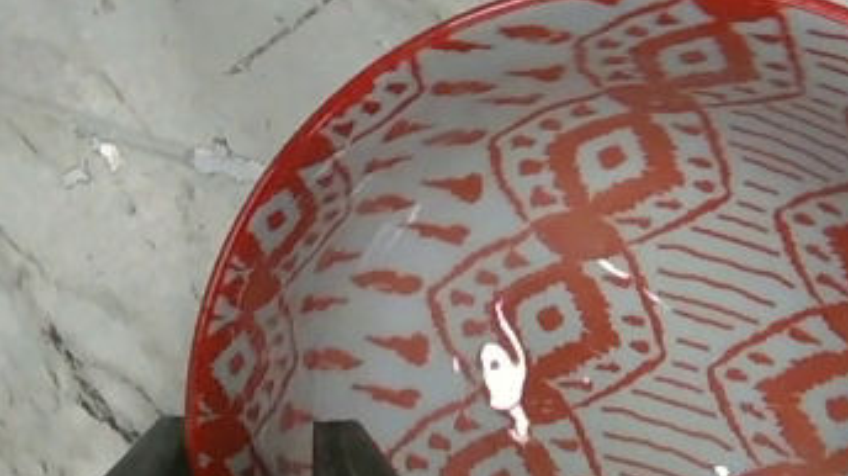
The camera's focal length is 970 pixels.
Prompt: How far must the arm move sideways so the gripper is aligned with the red-patterned bowl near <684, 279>? Report lengths in mm.
Response: It's 68 millimeters right.

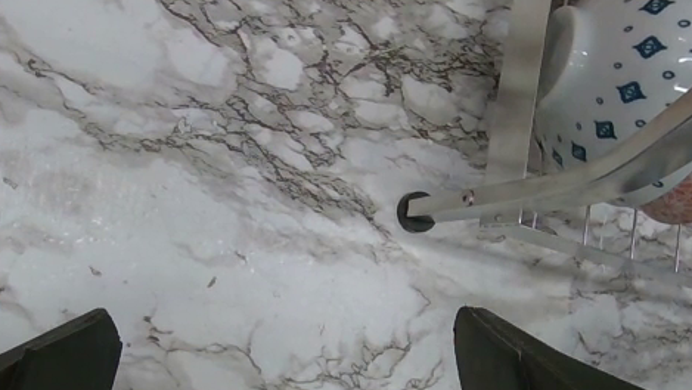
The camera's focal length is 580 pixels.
Prompt: How far must the arm move sideways so the gripper is aligned with the bowl near <657, 25>? Report lengths in mm.
Response: It's 147 millimeters right.

